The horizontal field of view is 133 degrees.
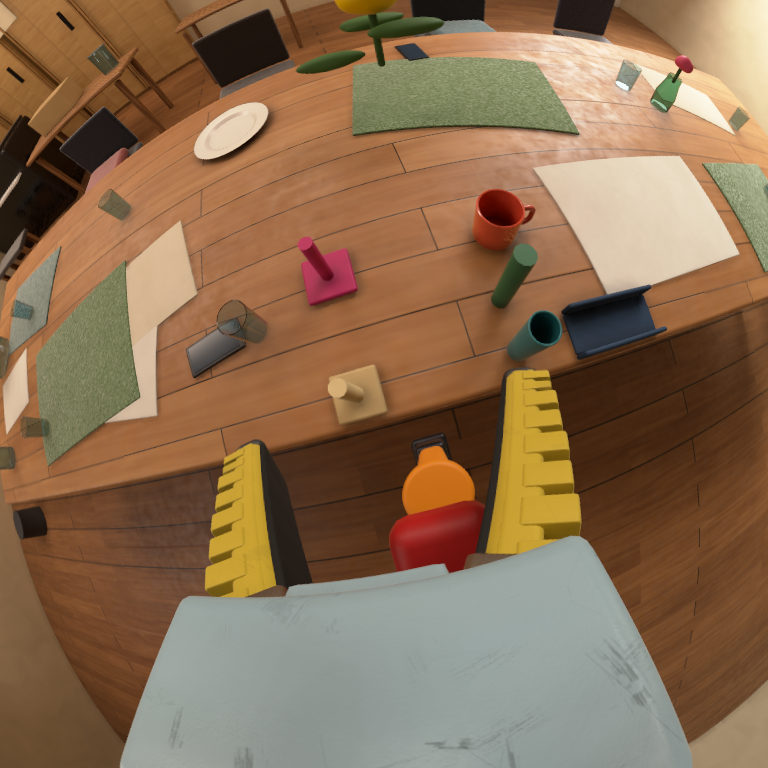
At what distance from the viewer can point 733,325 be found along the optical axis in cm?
114.6

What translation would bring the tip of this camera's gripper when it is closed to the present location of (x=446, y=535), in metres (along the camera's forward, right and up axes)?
(-0.022, 0.023, -0.036)

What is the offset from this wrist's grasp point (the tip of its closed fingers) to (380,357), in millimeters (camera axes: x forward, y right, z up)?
(453, -7, 70)

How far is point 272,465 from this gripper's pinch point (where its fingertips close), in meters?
0.05

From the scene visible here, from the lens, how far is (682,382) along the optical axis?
1.18 meters

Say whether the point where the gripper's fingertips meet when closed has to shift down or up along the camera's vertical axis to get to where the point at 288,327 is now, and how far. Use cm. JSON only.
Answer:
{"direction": "up", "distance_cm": 13.3}

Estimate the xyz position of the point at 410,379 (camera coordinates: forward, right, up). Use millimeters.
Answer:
(581, 47, 8)

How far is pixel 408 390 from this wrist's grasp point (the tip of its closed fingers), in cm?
44.3

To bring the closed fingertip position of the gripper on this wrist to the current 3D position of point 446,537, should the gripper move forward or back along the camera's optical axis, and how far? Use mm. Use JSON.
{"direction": "back", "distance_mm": 23}

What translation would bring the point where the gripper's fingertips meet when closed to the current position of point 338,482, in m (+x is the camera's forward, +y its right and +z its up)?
(1.218, -0.194, -0.397)

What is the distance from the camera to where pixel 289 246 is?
2.112ft

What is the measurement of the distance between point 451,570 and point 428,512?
2.6 centimetres

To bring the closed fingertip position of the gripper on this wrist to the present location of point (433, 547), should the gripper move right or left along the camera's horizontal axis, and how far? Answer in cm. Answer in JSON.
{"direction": "right", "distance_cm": 1.8}

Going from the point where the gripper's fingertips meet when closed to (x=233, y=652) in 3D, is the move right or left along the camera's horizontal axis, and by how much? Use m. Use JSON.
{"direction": "left", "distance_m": 0.025}

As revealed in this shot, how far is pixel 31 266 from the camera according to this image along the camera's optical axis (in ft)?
2.86

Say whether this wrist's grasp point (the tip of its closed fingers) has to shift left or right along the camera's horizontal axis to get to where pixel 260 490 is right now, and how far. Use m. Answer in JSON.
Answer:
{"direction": "left", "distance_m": 0.043}

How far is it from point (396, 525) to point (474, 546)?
3.3 cm

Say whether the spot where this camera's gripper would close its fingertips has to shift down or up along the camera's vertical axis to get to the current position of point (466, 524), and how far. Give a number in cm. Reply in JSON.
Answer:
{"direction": "down", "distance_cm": 3.2}

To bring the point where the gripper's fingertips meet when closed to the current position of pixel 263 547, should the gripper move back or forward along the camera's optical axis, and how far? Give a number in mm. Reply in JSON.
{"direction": "back", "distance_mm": 63}

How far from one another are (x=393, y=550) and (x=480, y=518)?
0.04m
